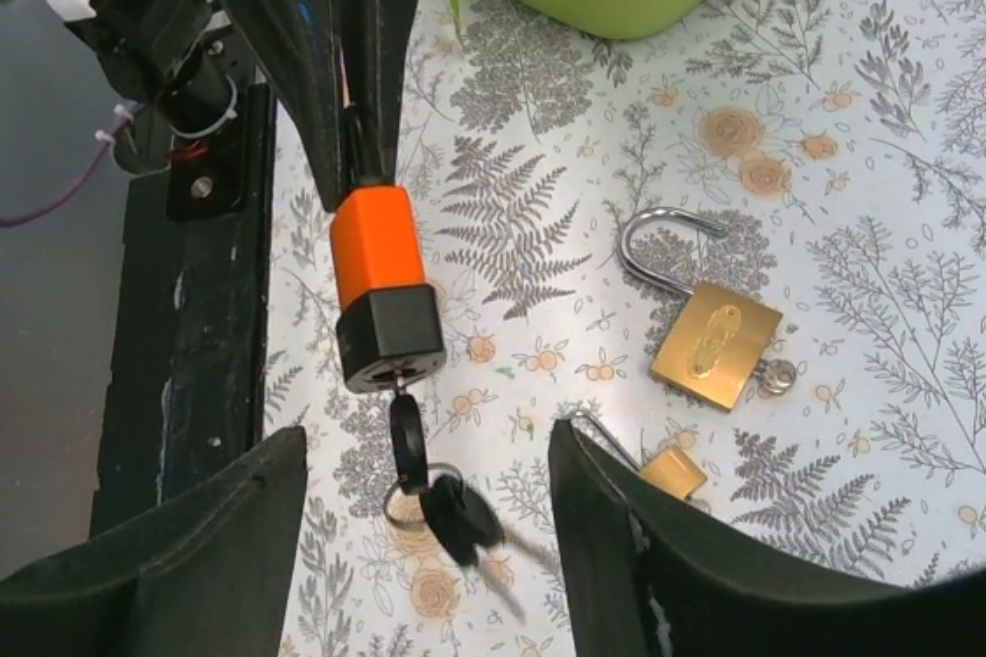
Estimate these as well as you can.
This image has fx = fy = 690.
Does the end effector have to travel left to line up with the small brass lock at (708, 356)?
no
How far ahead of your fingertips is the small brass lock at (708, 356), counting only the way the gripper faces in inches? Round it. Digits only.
7
